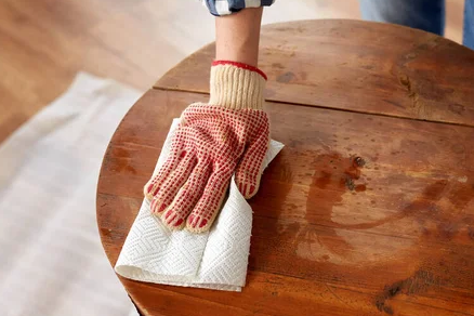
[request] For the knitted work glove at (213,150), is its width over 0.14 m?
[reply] No.
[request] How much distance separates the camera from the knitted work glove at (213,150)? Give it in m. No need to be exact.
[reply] 0.95
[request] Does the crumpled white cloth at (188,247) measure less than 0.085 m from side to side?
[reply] No.
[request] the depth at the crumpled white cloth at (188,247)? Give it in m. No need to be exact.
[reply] 0.90
